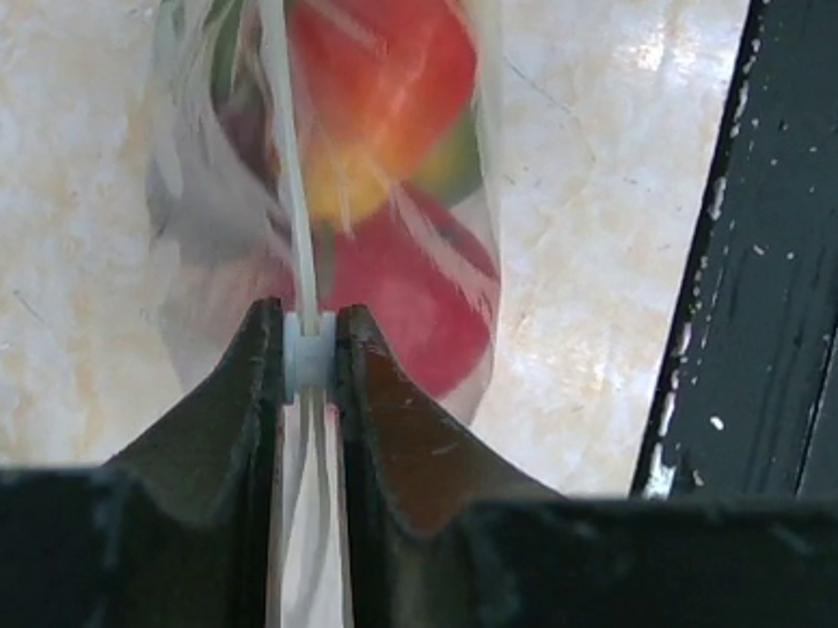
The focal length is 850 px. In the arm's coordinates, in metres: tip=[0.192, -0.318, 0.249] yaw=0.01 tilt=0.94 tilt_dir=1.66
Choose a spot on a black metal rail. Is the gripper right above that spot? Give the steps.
Black metal rail: pixel (819, 242)
Going straight down, the gripper lands at: (316, 327)
Gap right in the image ~ 0.193 m
Gap up in the image ~ 0.023 m
Image right, in the arm's axes = (cos(yaw), sin(yaw)) = (cos(0.01), sin(0.01)) = (1.000, 0.010)
Image up, in the arm's axes = (-sin(yaw), cos(yaw)) = (-0.010, 1.000)
Move = gap right * image right + gap up * image up = 0.193 * (1.000, 0.010) + 0.023 * (-0.010, 1.000) = (0.193, 0.025) m
Goal = tip + move = (0.192, -0.318) + (0.193, 0.025) = (0.385, -0.293) m
Distance to move = sqrt(0.193**2 + 0.025**2) = 0.195 m
Lined up (within 0.02 m)? 0.195 >= 0.02, so no
